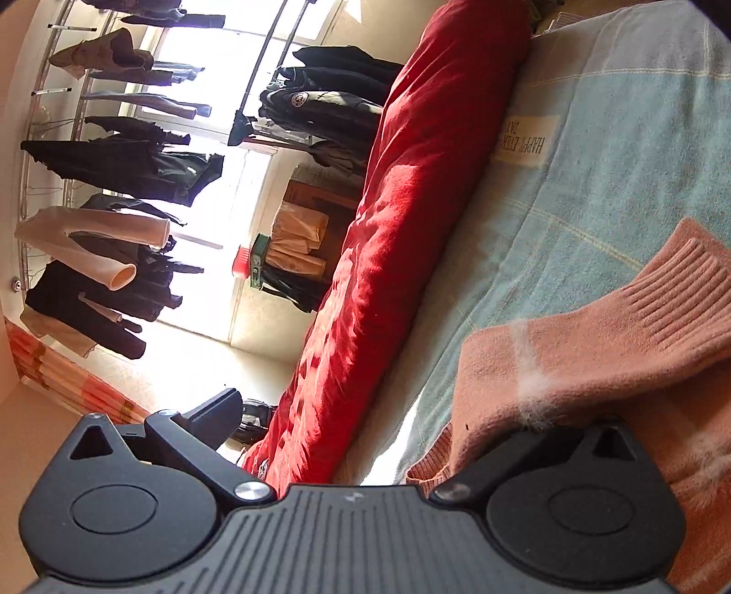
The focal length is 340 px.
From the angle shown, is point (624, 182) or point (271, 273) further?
point (271, 273)

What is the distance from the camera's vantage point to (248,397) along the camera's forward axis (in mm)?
2259

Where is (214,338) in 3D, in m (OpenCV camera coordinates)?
(-1.179, 0.204, 2.696)

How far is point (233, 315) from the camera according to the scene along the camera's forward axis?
256.5 cm

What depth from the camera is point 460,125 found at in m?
0.43

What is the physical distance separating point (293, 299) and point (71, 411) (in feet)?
5.22

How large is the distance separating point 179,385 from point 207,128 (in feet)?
5.80

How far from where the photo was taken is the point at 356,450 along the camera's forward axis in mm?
665

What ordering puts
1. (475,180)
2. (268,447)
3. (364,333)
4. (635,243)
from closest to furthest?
(635,243) < (475,180) < (364,333) < (268,447)

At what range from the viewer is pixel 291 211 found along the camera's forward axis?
161.0 cm

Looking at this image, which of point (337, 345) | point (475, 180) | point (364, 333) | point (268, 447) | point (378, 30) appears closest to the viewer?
point (475, 180)

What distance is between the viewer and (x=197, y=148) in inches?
75.25

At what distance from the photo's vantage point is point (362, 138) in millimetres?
1225

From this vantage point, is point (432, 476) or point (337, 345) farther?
point (337, 345)

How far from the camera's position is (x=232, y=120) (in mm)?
1872

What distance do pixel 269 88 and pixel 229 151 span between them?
0.91m

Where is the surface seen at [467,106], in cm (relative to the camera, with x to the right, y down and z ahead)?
(16.7, -31.0, 41.9)

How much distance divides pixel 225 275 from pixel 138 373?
3.208ft

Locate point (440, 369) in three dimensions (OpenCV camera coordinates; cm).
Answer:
(11.2, 7.2, 43.4)

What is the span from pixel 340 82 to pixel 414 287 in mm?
1422

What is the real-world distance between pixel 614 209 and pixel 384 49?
2.17 meters

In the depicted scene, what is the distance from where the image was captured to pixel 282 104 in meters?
1.16

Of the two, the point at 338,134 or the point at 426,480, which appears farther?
the point at 338,134
